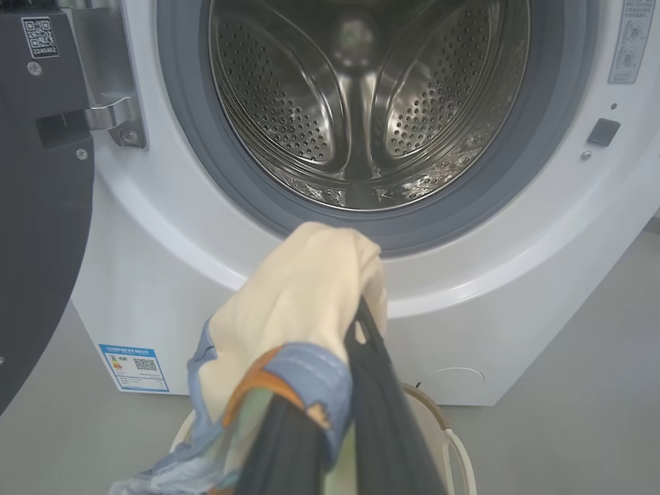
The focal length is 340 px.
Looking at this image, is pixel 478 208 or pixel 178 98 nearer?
pixel 178 98

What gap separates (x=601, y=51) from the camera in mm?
241

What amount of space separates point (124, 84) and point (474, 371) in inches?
20.40

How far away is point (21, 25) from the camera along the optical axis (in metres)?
0.17

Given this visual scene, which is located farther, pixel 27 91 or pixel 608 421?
pixel 608 421

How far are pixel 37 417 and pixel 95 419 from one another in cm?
7.5

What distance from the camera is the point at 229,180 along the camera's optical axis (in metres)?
0.30

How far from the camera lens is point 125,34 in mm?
220

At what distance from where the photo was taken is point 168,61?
0.24 meters

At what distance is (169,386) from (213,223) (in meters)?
0.28

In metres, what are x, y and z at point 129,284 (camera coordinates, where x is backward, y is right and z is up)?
(-0.355, -0.203, -0.038)

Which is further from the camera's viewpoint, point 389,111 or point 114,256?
point 389,111

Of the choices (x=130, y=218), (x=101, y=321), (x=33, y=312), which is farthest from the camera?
(x=101, y=321)

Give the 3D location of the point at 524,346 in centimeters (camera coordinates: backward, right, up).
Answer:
(-44.5, 26.3, -13.4)

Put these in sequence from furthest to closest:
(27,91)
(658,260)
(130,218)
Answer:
(658,260)
(130,218)
(27,91)

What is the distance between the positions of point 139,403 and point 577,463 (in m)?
0.67

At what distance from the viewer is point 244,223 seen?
0.33m

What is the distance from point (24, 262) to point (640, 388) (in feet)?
3.09

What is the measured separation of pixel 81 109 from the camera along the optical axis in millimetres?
219

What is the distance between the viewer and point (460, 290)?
0.39 m

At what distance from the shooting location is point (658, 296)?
34.30 inches

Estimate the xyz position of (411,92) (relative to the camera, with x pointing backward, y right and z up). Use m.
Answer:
(-0.542, 0.134, 0.253)

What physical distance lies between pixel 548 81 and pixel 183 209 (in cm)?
33.0
